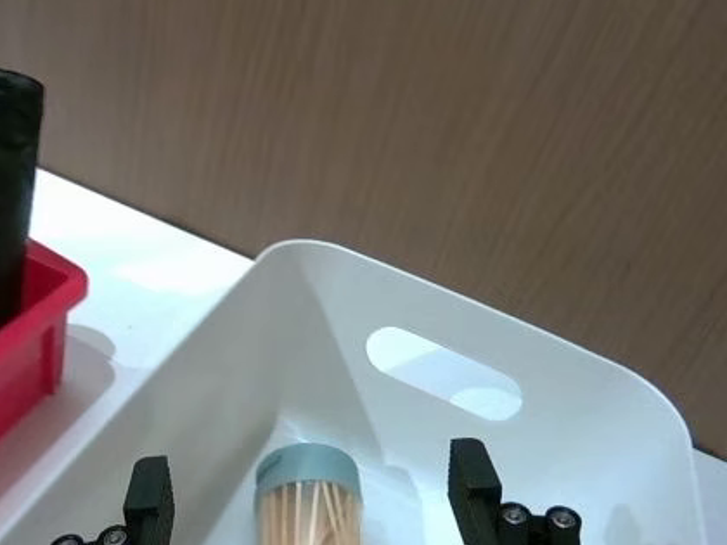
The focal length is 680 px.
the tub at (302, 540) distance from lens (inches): 11.1
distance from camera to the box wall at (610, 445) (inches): 12.8
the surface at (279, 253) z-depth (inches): 12.4
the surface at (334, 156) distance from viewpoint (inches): 17.5
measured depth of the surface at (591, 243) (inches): 16.7
